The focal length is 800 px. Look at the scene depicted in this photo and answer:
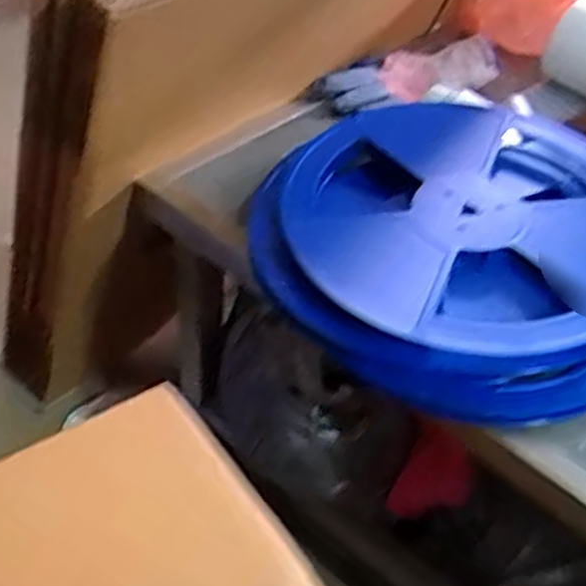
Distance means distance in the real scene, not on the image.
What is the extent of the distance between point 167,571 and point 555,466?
0.302 m

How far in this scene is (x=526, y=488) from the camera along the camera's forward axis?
602 mm

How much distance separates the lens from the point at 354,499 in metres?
0.874

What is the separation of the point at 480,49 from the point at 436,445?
44.5 cm

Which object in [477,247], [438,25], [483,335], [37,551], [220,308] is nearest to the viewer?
[37,551]

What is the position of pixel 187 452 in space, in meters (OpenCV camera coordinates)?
(-0.062, 0.095, 0.474)

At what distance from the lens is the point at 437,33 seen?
1021 mm

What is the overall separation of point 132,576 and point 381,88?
0.624 metres

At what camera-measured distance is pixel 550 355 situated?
23.68 inches

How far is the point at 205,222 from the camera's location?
75.0 cm

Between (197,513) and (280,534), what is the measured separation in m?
0.048

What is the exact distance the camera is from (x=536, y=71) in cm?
98.3

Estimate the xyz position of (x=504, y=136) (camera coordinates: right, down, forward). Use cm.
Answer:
(22.0, -16.2, 83.9)

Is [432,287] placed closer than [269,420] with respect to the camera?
Yes

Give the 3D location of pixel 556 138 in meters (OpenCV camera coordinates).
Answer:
(0.252, -0.148, 0.774)

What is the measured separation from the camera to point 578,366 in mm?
607

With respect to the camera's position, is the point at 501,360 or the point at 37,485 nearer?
the point at 37,485

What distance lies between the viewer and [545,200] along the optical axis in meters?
0.703

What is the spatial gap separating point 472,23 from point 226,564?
2.597 feet

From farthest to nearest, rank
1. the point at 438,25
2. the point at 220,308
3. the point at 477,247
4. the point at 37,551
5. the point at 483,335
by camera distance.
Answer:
the point at 438,25, the point at 220,308, the point at 477,247, the point at 483,335, the point at 37,551

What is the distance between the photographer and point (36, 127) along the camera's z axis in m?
0.755

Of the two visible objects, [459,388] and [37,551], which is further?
[459,388]

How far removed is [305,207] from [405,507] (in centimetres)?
37.3
